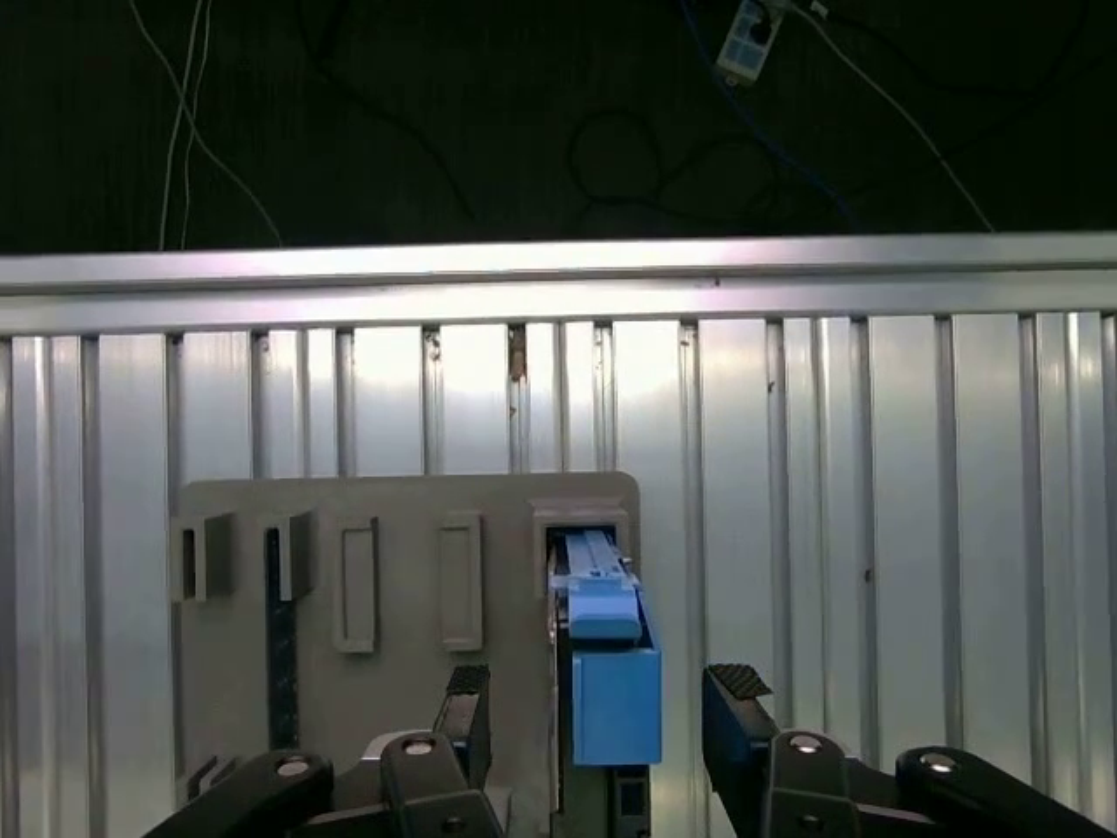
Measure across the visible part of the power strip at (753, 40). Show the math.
Actual size ≈ 7.3 cm
Edges: (730, 31), (770, 48)
Apparent size = sqrt((770 - 730)^2 + (48 - 31)^2) = 43 px
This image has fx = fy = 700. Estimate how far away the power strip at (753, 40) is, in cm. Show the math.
Depth = focal length * actual size / apparent size = 700 * 7.3 / 43 = 118.8 cm
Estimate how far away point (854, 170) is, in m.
1.15
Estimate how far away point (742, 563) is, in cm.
32.0
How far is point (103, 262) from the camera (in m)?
0.32
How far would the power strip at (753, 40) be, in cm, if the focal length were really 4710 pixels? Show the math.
Depth = focal length * actual size / apparent size = 4710 * 7.3 / 43 = 799.6 cm
